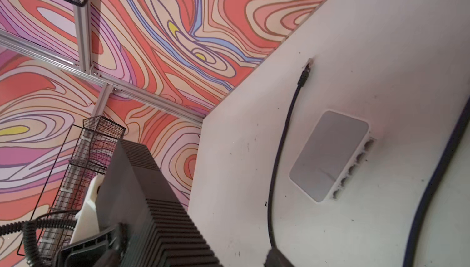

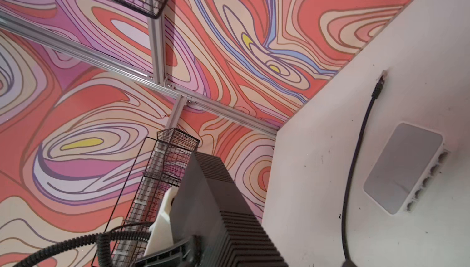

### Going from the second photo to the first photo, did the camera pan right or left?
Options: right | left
right

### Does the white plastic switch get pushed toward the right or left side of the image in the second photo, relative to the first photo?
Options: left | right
right

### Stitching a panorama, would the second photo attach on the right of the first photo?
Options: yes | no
no

